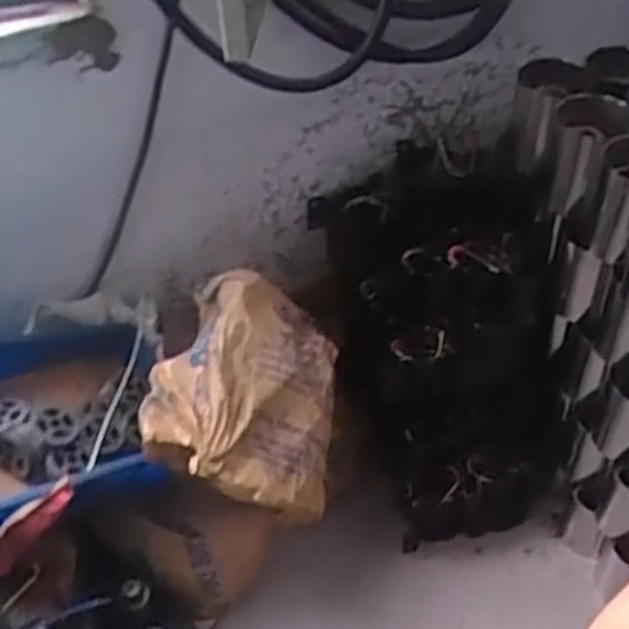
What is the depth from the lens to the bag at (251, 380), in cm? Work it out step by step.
Opposite edges: (151, 368), (327, 473)
Real span parallel to the image plane ≈ 35.6 cm
Span in pixels = sqrt((327 - 151)^2 + (473 - 368)^2) = 205 px
Focal length ≈ 860 px
Depth = focal length * real span / span in pixels = 860 * 35.6 / 205 = 149.3 cm
